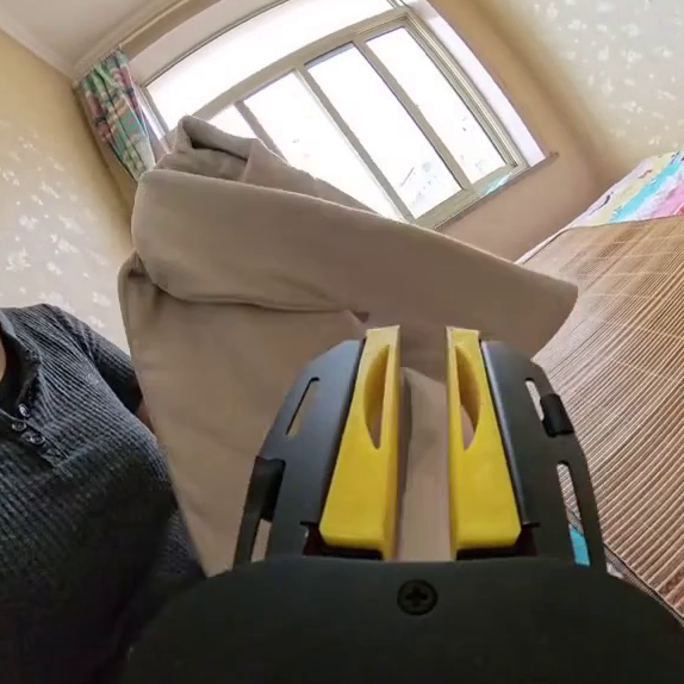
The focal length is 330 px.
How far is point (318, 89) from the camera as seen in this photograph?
148.2cm

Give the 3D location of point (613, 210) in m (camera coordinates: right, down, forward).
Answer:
(0.886, -0.458, 0.822)

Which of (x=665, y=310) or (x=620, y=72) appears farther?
(x=620, y=72)

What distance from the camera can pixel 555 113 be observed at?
4.196 feet

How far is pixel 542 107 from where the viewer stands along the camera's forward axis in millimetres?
1284

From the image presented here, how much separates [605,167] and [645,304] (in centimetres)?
145.4

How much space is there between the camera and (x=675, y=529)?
0.500ft

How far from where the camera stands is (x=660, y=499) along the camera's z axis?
183 millimetres

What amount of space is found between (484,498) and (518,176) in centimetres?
174.4

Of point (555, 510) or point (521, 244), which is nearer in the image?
point (555, 510)

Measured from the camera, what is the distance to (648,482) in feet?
0.672

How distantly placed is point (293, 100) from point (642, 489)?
1.998 meters

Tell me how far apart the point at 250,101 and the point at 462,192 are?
1.243 meters

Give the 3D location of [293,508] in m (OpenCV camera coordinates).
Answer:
(-0.011, 0.035, 0.067)

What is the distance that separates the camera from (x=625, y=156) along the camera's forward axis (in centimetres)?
107.0

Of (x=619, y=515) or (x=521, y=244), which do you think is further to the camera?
(x=521, y=244)

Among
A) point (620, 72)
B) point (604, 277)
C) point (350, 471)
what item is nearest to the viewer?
point (350, 471)

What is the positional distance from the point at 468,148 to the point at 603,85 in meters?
0.780

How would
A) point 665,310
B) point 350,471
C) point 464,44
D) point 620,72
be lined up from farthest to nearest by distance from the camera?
point 464,44 > point 620,72 > point 665,310 > point 350,471

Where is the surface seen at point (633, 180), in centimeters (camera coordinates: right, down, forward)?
(111.4, -66.3, 89.0)

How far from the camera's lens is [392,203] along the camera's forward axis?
1.563m

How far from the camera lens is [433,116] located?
1503mm
